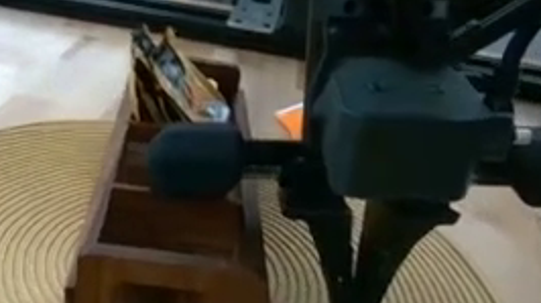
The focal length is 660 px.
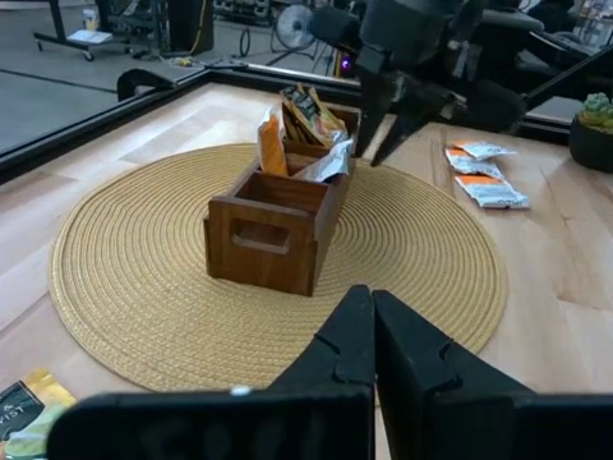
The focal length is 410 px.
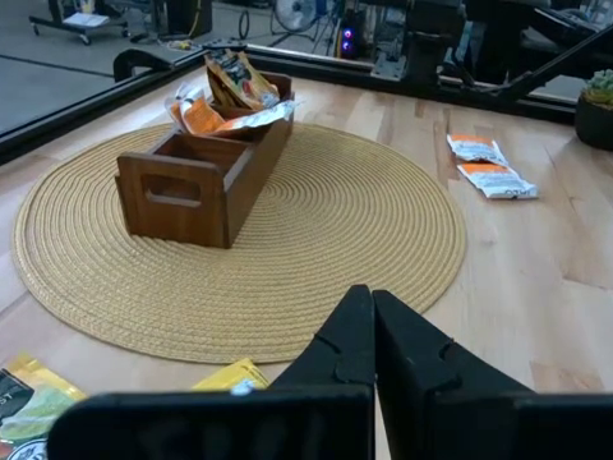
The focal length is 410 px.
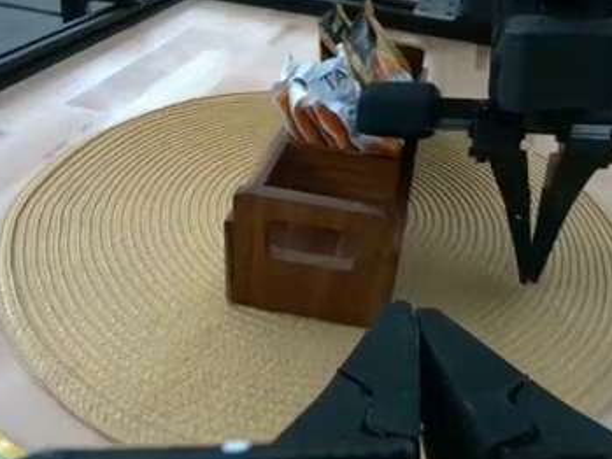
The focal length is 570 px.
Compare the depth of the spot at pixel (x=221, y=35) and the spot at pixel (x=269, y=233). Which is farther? the spot at pixel (x=221, y=35)
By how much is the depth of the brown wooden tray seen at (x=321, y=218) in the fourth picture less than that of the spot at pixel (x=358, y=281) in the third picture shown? 4.1 cm
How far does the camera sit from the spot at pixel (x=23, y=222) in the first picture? approximately 35.0 cm
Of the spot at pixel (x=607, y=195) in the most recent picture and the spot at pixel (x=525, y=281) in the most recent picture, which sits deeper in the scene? the spot at pixel (x=607, y=195) in the most recent picture
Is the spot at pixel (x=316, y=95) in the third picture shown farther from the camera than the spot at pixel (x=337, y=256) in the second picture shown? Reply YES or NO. YES
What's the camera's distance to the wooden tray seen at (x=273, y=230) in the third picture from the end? approximately 28.5 cm
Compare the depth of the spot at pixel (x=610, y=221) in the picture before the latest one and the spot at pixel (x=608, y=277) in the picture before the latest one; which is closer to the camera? the spot at pixel (x=608, y=277) in the picture before the latest one
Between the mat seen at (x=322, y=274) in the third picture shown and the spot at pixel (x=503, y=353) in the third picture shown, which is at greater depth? the mat seen at (x=322, y=274) in the third picture shown
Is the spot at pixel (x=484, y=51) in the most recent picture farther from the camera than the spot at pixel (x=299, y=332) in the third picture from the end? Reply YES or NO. YES
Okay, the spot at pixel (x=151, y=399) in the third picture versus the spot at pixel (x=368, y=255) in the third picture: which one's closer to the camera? the spot at pixel (x=151, y=399) in the third picture
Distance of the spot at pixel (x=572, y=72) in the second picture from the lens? approximately 63.6 cm
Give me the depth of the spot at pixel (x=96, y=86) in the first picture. approximately 54.9 cm
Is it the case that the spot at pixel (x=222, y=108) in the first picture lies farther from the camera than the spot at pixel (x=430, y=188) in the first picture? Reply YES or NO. YES
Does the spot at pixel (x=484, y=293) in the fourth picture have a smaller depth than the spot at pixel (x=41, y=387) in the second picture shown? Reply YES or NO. NO
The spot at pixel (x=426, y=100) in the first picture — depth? approximately 23.3 cm
